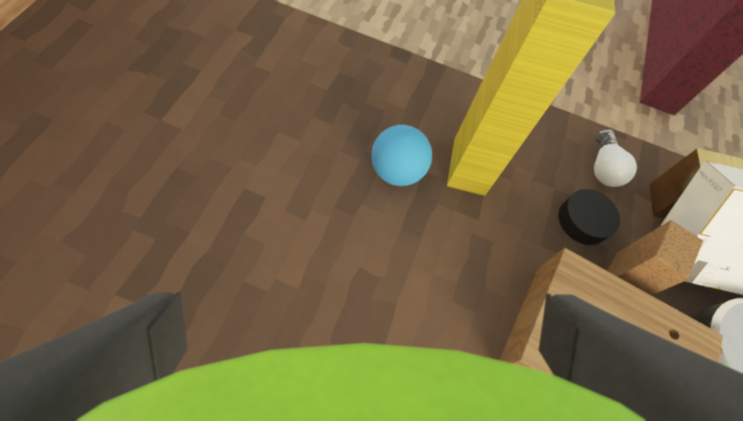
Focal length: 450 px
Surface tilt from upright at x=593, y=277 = 90°
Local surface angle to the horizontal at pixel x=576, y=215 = 1°
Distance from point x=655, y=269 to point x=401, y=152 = 20.6 centimeters
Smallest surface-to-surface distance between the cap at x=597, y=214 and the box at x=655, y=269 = 1.5 centimeters
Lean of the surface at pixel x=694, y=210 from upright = 0°
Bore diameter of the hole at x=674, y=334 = 0.8 centimeters
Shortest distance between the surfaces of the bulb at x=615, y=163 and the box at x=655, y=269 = 6.2 centimeters
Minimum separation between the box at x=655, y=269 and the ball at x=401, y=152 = 17.3 centimeters
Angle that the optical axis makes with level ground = 62°
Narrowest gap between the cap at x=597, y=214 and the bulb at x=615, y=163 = 1.7 centimeters
